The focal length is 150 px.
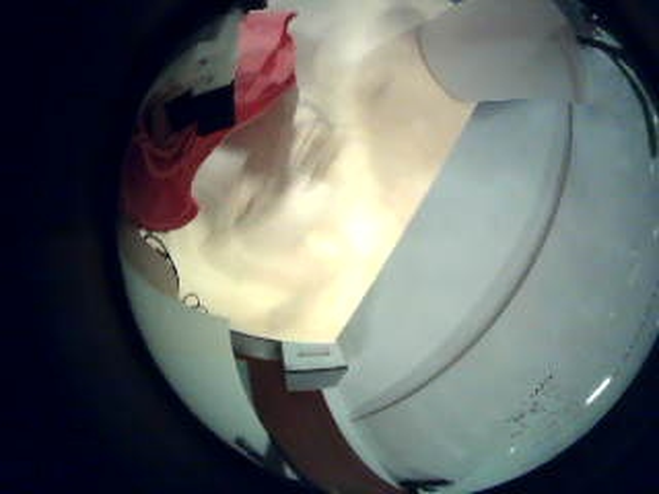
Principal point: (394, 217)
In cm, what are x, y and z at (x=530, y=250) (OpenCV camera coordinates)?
(47.0, 11.4, 42.3)

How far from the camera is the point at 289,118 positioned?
0.12 meters

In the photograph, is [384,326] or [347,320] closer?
[347,320]

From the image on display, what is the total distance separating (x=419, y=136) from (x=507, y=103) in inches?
35.09

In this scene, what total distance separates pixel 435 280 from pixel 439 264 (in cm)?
7.4

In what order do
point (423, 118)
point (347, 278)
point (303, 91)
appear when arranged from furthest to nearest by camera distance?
point (347, 278), point (423, 118), point (303, 91)

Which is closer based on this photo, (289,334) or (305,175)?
(305,175)

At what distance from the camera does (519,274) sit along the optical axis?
42.3cm

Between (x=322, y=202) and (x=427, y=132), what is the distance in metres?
0.18

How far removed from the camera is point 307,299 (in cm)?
20.9

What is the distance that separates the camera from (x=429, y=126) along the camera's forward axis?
211mm

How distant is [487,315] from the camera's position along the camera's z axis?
1.470ft

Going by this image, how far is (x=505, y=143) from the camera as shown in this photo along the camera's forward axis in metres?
0.58

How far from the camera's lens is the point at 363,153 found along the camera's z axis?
0.18 metres

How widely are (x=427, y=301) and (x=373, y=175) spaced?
625mm

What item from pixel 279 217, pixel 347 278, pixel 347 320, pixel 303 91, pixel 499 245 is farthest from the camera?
pixel 499 245

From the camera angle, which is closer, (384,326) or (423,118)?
(423,118)

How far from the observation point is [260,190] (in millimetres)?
133

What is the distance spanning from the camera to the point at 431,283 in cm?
64.1

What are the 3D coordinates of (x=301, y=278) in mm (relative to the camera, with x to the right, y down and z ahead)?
(-136, 89, 193)

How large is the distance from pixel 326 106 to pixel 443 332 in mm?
761

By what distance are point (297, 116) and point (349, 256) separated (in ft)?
0.63

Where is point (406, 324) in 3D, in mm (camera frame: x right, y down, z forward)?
(53, 507, 643)
